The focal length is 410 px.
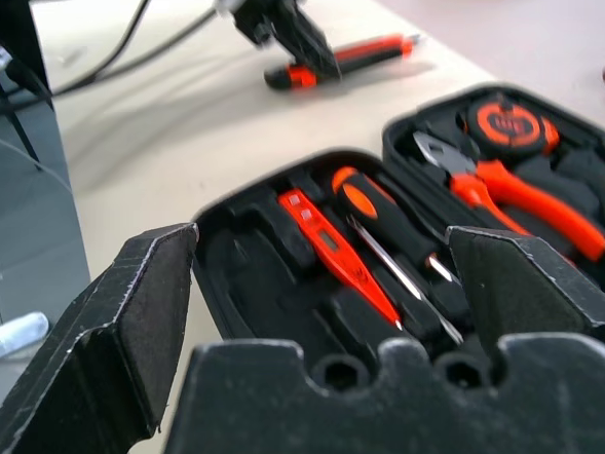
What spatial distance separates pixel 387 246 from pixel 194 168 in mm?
159

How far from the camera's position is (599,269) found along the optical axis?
0.230 metres

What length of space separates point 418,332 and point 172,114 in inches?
10.91

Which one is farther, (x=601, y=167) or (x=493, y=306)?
(x=601, y=167)

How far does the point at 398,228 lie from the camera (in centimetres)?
24.3

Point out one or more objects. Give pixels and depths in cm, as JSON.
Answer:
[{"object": "slim orange tester", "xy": [336, 253], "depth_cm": 23.3}]

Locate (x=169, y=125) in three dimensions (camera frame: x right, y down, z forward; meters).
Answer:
(-0.113, -0.087, 0.348)

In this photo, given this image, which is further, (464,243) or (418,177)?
(418,177)

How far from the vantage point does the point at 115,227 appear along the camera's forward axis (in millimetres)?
276

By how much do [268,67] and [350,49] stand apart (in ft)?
0.273

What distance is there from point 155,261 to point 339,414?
4.5 cm

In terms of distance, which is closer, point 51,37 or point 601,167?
point 601,167

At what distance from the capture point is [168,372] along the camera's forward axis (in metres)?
0.076

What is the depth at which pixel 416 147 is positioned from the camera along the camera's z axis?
0.957ft

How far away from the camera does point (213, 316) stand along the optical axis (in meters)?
0.203

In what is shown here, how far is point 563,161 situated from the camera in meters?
0.276

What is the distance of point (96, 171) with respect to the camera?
12.39 inches

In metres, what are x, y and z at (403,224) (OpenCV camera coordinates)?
(0.060, -0.002, 0.244)
